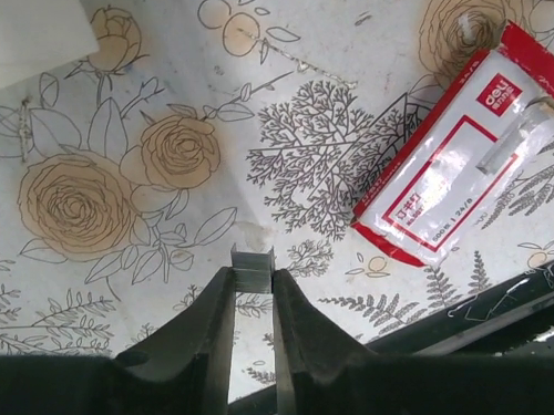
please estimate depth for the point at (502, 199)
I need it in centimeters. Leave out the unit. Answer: 17.3
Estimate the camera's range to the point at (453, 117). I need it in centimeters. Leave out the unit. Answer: 14.1
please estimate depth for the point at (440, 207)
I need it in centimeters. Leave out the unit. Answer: 15.0
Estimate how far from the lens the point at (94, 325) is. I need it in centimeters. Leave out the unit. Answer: 16.8
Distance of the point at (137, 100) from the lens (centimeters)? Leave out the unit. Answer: 13.7
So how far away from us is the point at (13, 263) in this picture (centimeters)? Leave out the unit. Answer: 15.2
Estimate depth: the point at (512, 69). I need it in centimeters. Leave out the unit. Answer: 13.6
